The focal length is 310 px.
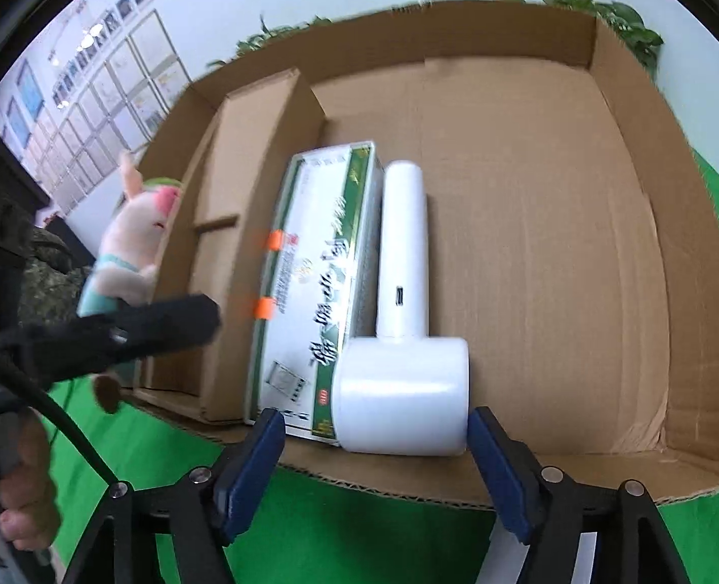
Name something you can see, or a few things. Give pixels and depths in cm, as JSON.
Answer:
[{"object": "white hair dryer", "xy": [405, 342], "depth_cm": 13.3}, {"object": "green-and-white carton", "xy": [314, 291], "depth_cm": 15.9}, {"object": "cardboard box", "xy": [552, 241], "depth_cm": 15.7}]

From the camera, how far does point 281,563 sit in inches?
4.93

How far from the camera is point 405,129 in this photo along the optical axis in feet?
0.715

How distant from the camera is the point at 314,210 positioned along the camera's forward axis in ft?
0.575

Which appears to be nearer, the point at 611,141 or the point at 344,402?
the point at 344,402

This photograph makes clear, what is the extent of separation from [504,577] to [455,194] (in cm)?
22.2

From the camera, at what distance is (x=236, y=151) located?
0.201 m

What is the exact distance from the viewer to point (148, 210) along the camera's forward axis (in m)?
0.189

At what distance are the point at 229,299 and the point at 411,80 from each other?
242 millimetres

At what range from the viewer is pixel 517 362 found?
146 millimetres

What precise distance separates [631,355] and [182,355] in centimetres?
27.7

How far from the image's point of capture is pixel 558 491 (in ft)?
0.191

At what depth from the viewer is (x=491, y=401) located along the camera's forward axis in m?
0.144

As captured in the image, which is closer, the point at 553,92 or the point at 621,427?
the point at 621,427

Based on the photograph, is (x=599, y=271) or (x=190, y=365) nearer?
(x=599, y=271)

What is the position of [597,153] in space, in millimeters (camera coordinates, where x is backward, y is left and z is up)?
(-160, -167, 107)

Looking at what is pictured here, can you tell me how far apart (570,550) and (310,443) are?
0.413 ft

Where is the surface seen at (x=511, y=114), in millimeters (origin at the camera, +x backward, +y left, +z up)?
(-191, -113, 141)
